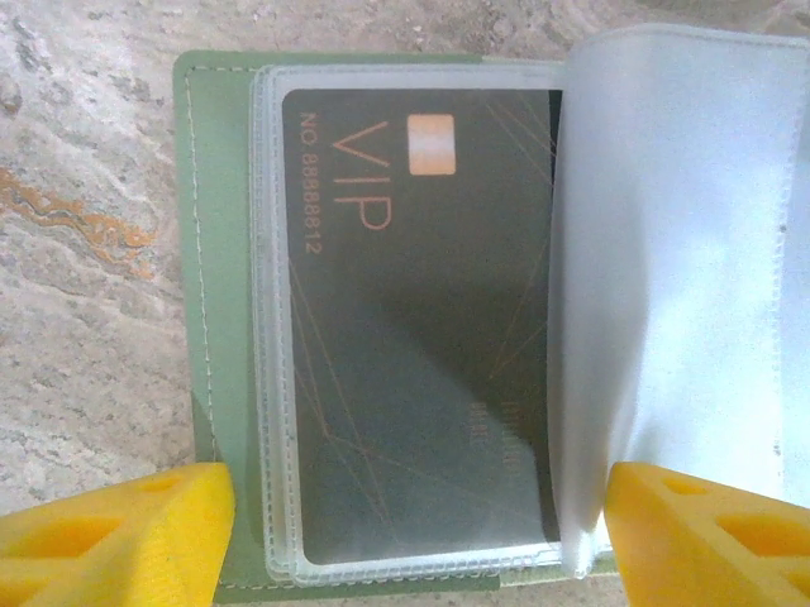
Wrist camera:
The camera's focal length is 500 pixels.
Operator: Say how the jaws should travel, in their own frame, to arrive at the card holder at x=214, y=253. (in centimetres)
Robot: Should be 4.1cm left, 3.8cm up and 2.4cm forward.
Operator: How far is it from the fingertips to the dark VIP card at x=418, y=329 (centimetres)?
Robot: 3.0cm in a straight line.
